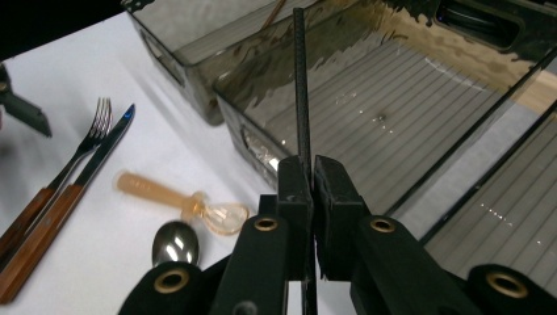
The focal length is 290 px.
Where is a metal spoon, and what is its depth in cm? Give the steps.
Position in the image: (175, 243)
Edge pixels: (153, 243), (197, 243)
Span in pixels = 197 - 153 = 44 px
Physical span: about 3.3 cm
Depth = focal length * physical span / span in pixels = 290 * 3.3 / 44 = 21.8 cm
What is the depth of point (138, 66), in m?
0.361
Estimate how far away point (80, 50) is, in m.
0.393
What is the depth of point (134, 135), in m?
0.295
